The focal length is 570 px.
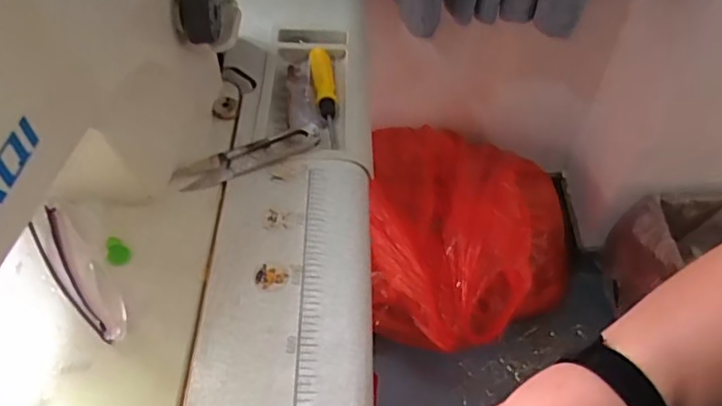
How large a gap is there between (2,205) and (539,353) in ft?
3.42

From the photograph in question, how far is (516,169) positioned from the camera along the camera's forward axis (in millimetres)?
1106

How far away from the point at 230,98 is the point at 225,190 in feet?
0.36

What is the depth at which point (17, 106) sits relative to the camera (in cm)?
24.0

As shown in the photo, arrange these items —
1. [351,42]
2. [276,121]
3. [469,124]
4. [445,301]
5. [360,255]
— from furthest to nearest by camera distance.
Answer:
[469,124], [445,301], [351,42], [276,121], [360,255]

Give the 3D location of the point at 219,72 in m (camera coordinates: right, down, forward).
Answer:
(-0.128, -0.119, 0.515)

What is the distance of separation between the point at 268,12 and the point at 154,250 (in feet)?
1.05

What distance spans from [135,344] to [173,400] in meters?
0.05

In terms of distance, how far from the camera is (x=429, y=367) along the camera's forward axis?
108.2cm

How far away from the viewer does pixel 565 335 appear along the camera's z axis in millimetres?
1128

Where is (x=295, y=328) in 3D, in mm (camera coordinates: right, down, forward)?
(-43, 82, 371)

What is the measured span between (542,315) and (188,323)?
94.6 cm

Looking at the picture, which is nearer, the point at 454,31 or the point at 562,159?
the point at 454,31

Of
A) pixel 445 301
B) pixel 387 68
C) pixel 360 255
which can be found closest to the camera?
pixel 360 255

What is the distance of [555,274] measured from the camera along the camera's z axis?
3.641 feet

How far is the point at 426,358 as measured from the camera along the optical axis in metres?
1.10

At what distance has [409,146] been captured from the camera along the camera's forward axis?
1.12 meters

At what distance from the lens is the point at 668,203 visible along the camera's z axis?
1024mm

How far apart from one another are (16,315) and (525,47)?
93.4 centimetres

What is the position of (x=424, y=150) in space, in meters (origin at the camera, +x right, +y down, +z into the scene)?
(0.126, -0.103, 1.119)

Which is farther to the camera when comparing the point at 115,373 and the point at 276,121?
the point at 276,121

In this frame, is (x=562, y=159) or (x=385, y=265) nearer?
(x=385, y=265)

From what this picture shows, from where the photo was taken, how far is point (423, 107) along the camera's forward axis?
1.22m
